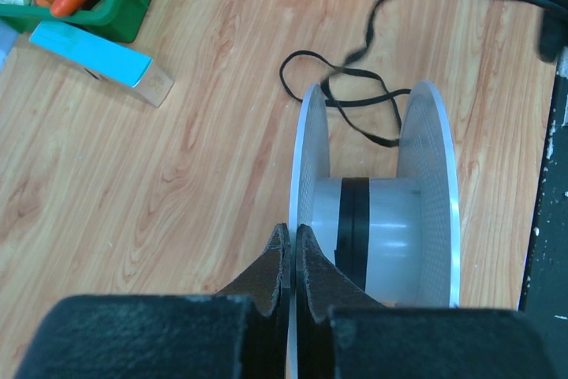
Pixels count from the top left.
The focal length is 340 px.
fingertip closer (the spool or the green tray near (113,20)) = spool
